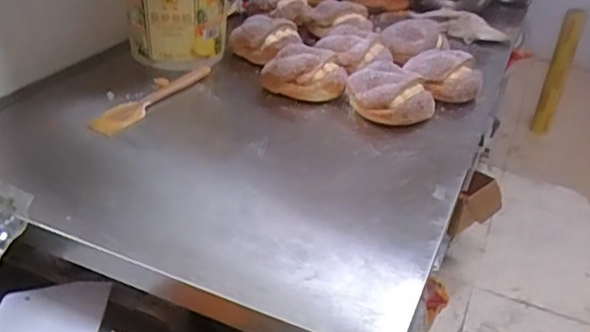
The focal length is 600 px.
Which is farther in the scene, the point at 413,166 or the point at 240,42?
the point at 240,42

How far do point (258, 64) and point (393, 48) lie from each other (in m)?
0.280

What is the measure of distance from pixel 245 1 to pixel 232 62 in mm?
244

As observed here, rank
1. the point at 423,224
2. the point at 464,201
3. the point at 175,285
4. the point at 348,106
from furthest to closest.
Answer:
1. the point at 464,201
2. the point at 348,106
3. the point at 423,224
4. the point at 175,285

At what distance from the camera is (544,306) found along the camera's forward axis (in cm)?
202.9

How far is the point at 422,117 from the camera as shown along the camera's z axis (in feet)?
3.253

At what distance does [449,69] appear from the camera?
1.073 m

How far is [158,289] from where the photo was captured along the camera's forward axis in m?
0.673

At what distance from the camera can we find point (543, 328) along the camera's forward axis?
1944 millimetres

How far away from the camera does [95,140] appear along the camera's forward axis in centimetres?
98.5

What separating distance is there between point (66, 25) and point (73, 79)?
0.585ft

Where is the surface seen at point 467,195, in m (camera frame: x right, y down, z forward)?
(0.544, 0.095, 1.898)

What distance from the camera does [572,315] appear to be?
6.604 ft

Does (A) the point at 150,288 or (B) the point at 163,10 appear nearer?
(A) the point at 150,288

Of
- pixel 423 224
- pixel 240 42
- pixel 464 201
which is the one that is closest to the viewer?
pixel 423 224

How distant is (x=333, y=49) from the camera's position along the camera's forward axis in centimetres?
109.5

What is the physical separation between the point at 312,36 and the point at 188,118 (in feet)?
1.535

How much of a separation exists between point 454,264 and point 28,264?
1642mm

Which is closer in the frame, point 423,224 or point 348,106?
point 423,224

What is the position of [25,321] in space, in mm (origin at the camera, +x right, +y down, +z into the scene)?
(-331, 191, 733)

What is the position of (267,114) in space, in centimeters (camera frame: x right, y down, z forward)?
(-4.7, -8.9, 102.5)

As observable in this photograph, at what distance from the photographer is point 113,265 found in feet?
2.180

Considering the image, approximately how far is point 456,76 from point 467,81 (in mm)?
24
